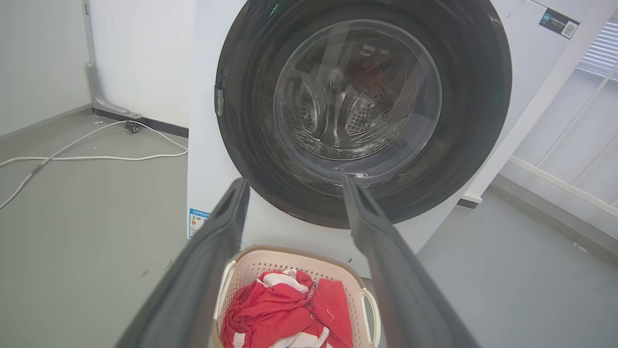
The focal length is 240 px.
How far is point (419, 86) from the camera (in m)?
0.420
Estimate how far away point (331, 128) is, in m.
0.505
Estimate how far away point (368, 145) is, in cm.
52.0
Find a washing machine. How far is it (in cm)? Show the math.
Pixel: (372, 90)
Edge pixels: (189, 138), (499, 138)
Size in pixels = 499 - 189 = 310 px
Real size ≈ 58.1 cm
Distance = focal length * real size / size in pixels = 240 * 58.1 / 310 = 45.0 cm
